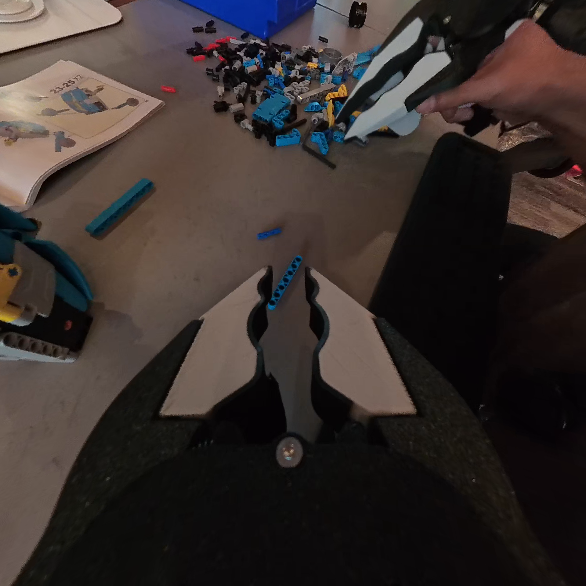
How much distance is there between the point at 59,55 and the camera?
0.966 ft

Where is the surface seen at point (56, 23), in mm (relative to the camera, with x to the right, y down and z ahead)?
(-301, -343, 313)

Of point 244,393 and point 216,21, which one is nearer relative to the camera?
point 244,393

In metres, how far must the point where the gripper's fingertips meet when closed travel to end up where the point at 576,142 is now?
0.335

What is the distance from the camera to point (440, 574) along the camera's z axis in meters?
0.038

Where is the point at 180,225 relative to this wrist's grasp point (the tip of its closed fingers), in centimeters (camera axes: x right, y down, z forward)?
(-10.3, -4.7, 7.2)

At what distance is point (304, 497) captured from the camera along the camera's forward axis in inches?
1.78

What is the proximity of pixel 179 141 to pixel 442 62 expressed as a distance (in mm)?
259

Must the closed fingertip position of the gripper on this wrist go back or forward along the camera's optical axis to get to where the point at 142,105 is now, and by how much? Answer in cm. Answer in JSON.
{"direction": "forward", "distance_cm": 12.3}

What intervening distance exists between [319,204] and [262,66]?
249 millimetres

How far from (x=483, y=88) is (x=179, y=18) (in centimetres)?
43.8

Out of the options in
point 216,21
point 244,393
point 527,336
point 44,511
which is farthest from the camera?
point 216,21

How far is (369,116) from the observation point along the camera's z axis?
248 mm

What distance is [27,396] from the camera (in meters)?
0.156

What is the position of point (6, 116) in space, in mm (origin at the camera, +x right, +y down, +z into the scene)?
(-269, -166, 231)

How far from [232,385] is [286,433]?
0.119 m

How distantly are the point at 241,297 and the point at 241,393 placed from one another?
4.7 cm

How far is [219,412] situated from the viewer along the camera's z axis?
6.3 cm

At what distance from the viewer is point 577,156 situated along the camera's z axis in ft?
0.852

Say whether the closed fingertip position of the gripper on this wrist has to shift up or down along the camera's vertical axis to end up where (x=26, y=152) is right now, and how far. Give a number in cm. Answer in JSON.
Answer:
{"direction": "up", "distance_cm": 10.8}

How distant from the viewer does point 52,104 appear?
0.837 ft

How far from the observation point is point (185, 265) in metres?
0.209

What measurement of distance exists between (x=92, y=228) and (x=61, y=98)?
0.607 ft

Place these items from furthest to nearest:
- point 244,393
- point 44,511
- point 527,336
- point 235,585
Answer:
point 527,336 > point 44,511 > point 244,393 > point 235,585

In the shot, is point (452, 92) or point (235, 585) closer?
point (235, 585)

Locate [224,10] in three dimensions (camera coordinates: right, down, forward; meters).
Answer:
(-0.104, -0.429, 0.373)
